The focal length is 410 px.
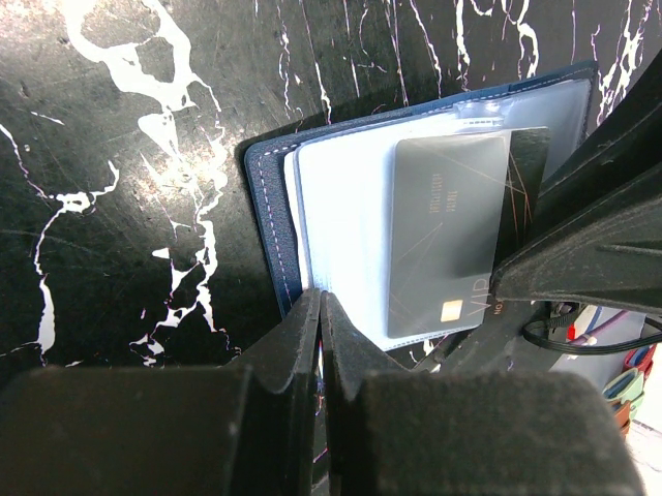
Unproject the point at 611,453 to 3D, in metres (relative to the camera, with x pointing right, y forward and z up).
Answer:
(0.022, 0.030, -0.015)

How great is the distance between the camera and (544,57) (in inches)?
8.34

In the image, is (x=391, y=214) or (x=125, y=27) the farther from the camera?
(x=391, y=214)

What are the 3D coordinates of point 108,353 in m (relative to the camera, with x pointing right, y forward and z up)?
(-0.060, 0.112, -0.029)

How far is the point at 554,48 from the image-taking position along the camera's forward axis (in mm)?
216

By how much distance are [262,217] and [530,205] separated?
97 mm

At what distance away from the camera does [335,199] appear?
0.133 meters

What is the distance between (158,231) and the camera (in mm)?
112

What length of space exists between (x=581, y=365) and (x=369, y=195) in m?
0.425

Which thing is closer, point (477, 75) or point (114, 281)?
point (114, 281)

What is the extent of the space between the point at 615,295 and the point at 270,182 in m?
0.128

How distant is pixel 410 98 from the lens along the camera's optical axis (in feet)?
0.520

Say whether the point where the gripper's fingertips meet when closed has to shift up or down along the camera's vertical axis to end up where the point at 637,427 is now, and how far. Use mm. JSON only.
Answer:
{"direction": "down", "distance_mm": 249}

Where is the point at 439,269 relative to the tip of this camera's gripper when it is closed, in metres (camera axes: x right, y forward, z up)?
(0.046, 0.007, 0.011)

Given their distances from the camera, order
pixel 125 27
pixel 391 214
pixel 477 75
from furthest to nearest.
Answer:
1. pixel 477 75
2. pixel 391 214
3. pixel 125 27

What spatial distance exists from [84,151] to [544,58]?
8.82 inches

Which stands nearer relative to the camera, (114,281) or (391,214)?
(114,281)

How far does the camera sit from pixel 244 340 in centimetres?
14.1

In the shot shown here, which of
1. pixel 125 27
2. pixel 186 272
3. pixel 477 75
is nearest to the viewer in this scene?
pixel 125 27

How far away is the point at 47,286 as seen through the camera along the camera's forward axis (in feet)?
0.323

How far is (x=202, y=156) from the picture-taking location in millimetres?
114

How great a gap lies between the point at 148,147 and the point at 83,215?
2.3 centimetres

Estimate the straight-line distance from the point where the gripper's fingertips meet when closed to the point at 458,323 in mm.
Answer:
67

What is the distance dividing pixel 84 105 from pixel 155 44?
23mm

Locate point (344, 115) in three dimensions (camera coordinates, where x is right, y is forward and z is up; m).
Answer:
(0.007, 0.141, 0.047)

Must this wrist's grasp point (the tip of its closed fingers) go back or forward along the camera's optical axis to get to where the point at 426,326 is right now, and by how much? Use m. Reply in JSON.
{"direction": "forward", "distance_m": 0.023}

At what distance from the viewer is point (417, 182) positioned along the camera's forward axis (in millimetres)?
137
